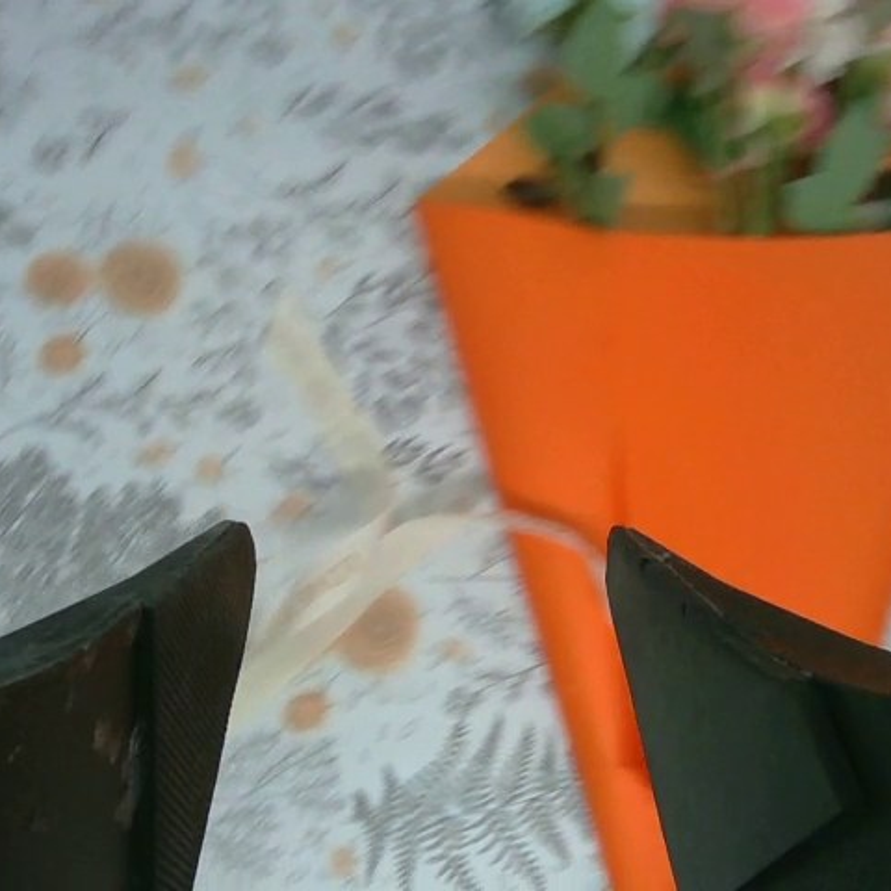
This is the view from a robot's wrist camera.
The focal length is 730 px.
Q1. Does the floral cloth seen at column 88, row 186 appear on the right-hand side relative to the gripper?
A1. no

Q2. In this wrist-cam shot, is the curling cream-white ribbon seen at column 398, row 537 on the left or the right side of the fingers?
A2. left

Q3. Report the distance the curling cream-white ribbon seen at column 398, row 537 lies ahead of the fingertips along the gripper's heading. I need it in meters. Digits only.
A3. 0.135

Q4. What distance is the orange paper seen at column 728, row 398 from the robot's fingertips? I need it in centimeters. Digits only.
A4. 29.6

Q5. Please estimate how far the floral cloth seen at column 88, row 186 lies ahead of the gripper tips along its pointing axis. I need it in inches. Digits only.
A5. 10.3

